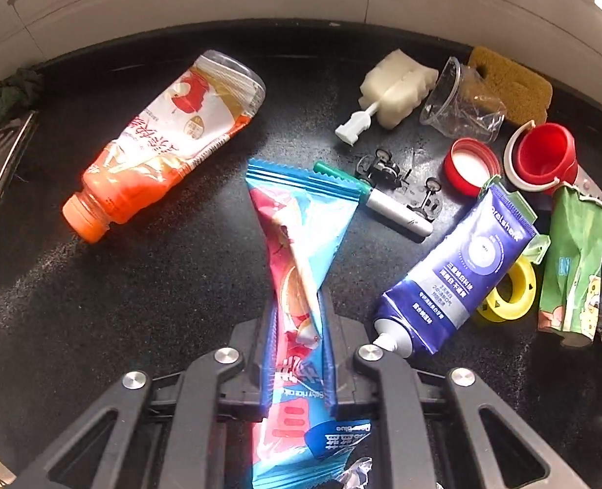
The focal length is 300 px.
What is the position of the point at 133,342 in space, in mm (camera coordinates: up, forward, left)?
(-78, 198, 128)

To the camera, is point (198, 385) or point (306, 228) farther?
point (306, 228)

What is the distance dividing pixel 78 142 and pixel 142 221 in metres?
0.159

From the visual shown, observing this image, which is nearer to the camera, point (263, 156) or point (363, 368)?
point (363, 368)

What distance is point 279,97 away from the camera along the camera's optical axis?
274mm

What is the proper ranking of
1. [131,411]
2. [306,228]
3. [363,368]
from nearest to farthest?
[131,411] < [363,368] < [306,228]

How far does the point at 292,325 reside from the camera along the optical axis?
0.352 feet

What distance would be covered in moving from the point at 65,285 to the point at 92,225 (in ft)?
0.245

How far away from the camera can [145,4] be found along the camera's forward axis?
229 mm

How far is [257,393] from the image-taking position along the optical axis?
0.231ft

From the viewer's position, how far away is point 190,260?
22.0 cm

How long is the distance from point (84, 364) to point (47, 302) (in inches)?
2.92

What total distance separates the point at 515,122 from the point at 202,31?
36.7cm

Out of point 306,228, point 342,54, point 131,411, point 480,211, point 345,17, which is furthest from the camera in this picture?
point 342,54

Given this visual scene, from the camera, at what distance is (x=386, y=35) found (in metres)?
0.256

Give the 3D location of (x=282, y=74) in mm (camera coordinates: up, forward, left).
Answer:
(182, 286, 19)

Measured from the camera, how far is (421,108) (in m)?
0.267

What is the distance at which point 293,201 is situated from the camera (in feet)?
0.415

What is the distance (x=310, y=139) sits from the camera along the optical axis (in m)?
0.256

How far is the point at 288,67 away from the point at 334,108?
0.082 meters

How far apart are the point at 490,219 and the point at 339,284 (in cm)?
11.3

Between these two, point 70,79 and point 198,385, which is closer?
point 198,385

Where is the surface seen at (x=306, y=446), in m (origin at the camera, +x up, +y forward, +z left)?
(-0.066, 0.081, -0.002)
